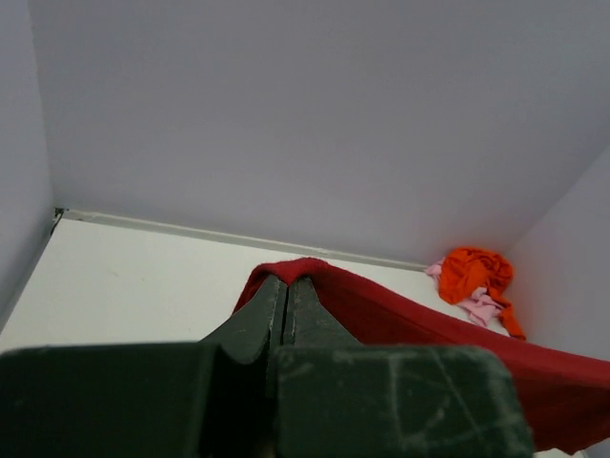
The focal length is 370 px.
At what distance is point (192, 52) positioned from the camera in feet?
2.012

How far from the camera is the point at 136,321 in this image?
656 millimetres

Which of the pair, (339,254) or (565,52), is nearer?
(565,52)

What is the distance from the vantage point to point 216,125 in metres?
0.708

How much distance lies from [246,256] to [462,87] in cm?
57.3

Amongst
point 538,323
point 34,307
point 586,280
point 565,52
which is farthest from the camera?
point 538,323

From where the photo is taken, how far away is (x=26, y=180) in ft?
2.082

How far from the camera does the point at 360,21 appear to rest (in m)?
0.613

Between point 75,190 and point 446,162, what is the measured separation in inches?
31.54

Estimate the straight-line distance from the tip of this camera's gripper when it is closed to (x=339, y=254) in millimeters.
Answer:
845

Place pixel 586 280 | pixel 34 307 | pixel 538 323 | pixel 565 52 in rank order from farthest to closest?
pixel 538 323 > pixel 586 280 > pixel 565 52 > pixel 34 307

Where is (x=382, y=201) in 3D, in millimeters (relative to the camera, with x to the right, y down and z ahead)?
(180, -78, 895)

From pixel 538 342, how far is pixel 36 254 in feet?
3.831

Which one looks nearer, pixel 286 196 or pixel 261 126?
pixel 261 126

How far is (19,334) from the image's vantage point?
1.878ft

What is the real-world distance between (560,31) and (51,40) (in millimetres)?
863

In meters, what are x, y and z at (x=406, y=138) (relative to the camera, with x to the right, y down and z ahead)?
(0.208, -0.201, 0.782)

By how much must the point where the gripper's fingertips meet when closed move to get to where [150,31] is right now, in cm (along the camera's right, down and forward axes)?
(-24.3, -33.7, 43.4)

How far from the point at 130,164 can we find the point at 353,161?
0.458 m

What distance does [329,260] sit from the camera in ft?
3.135

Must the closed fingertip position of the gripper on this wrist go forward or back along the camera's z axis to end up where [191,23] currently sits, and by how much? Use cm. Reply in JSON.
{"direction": "forward", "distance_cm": 43.5}

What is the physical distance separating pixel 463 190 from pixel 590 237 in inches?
12.54

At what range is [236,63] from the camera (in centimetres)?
63.5

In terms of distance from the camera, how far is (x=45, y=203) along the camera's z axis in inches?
28.89

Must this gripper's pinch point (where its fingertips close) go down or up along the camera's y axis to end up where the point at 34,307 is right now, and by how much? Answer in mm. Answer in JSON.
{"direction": "down", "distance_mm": 105}

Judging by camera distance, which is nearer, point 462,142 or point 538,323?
point 462,142

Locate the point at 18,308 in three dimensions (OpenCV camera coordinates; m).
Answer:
(-0.471, 0.121, 0.601)
